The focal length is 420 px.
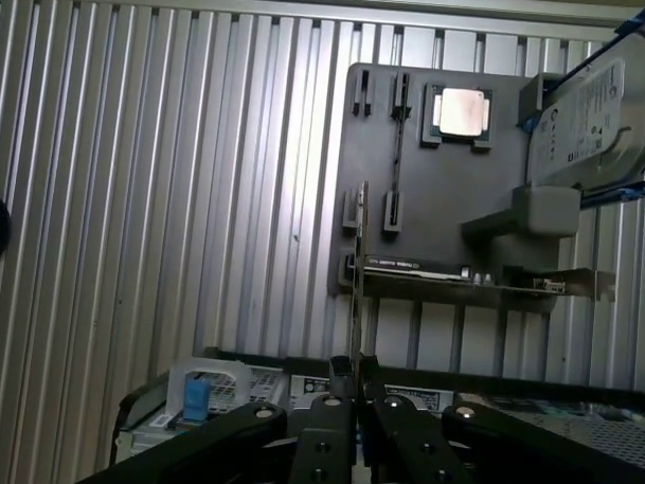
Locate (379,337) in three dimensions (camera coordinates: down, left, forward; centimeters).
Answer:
(8.7, -5.2, 38.1)

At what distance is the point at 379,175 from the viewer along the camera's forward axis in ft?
1.262

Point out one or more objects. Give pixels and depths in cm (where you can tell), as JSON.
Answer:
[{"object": "hard drive", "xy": [596, 117], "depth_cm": 28.5}, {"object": "ram", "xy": [355, 298]}]

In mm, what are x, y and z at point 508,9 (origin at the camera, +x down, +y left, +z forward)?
(-224, -179, 401)

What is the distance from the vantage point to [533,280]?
33.1 cm

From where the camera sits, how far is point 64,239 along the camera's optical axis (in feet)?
1.288

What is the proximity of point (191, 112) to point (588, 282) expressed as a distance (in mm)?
358

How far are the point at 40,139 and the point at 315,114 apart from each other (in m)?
0.268

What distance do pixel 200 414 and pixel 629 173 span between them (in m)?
0.286

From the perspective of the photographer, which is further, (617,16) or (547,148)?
(617,16)

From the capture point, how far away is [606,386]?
370 millimetres

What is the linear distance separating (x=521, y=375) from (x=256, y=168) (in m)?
0.309

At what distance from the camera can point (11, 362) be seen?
1.252 ft

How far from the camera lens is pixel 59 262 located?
39.1cm

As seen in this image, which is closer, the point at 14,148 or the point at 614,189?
the point at 614,189

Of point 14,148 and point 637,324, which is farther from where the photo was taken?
point 14,148

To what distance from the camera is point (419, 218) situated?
38.1cm

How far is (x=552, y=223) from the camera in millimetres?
242
